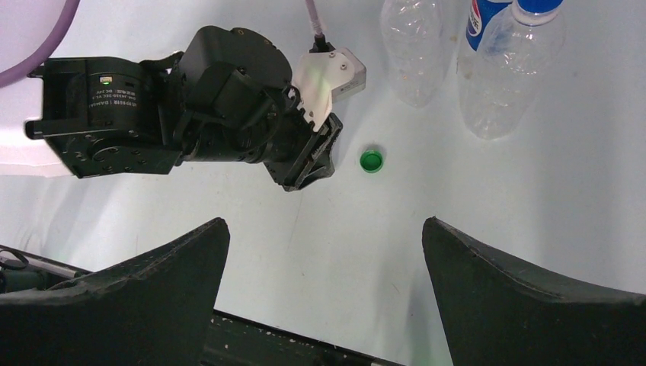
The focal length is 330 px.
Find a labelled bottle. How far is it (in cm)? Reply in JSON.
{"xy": [523, 34], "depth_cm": 24.6}
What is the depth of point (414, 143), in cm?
43.3
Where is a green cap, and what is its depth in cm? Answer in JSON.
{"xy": [371, 160], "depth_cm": 44.0}
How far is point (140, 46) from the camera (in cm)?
64.5
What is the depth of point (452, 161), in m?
0.414
